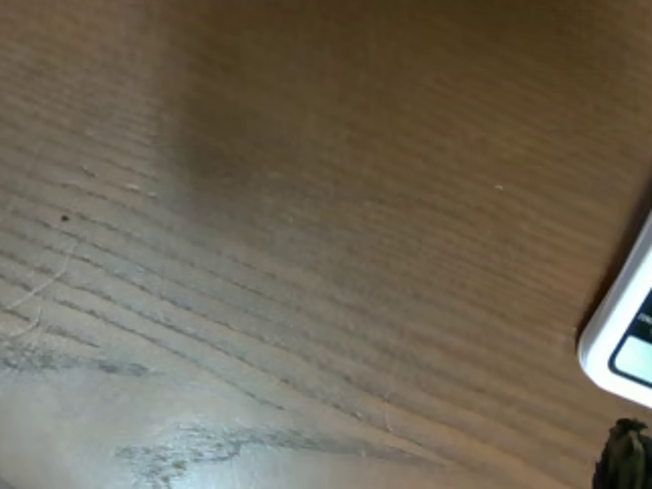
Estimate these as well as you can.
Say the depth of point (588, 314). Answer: around 23.3 cm
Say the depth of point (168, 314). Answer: around 21.4 cm
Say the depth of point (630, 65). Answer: around 21.9 cm
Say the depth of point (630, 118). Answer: around 22.2 cm
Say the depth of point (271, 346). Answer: around 22.0 cm
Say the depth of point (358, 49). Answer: around 20.7 cm
